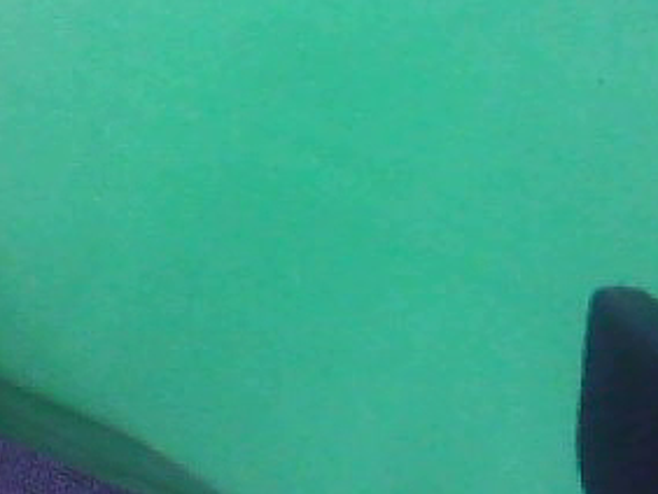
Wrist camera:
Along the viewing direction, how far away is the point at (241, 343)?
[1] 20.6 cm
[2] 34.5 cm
2

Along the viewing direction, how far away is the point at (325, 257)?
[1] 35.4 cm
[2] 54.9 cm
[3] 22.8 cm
1

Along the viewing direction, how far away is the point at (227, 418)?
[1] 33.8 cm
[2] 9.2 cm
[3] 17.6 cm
1

